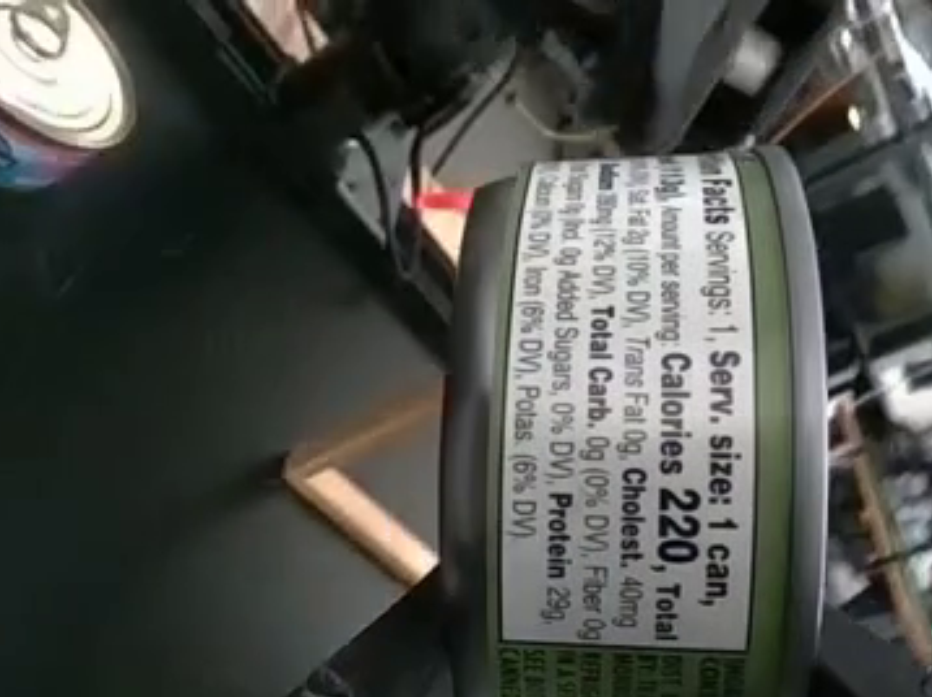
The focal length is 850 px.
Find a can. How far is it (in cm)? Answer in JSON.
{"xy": [631, 529], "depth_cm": 7.3}
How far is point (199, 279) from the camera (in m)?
0.418
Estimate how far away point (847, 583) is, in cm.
366.7
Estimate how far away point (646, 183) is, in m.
0.086
